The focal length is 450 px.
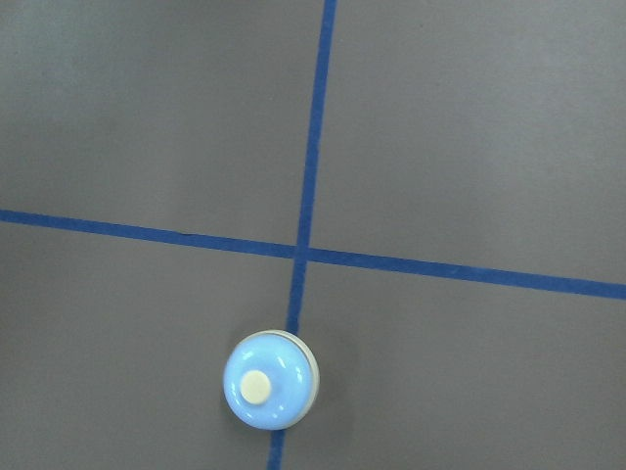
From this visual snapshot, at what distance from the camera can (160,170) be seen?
1.198 ft

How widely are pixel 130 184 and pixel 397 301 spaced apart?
0.23 metres

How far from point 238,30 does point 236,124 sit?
0.270 feet

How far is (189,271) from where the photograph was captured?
34.7 cm

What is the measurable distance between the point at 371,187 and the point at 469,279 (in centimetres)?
9.5

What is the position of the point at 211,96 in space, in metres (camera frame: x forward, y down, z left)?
(0.369, -0.112, 0.083)

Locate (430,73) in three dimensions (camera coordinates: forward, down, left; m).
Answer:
(0.339, -0.120, -0.089)

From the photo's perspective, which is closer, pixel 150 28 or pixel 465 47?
pixel 465 47

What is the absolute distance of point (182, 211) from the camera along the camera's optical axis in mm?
356

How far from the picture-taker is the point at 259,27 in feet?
1.22

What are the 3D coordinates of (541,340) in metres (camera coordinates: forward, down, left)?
(0.297, 0.071, -0.150)

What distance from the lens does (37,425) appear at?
349 millimetres

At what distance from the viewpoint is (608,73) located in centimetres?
31.6

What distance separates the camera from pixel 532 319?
300 mm

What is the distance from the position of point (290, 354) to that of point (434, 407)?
0.10 m

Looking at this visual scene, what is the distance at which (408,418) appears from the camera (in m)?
0.30

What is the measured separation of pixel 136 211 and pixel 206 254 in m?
0.07

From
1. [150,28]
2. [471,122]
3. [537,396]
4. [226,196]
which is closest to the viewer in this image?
[537,396]

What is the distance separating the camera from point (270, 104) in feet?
1.18

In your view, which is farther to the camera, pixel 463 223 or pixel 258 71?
pixel 258 71

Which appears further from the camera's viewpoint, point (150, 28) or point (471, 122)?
point (150, 28)

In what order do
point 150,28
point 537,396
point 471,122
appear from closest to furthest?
point 537,396, point 471,122, point 150,28

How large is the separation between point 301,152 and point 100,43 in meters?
0.21
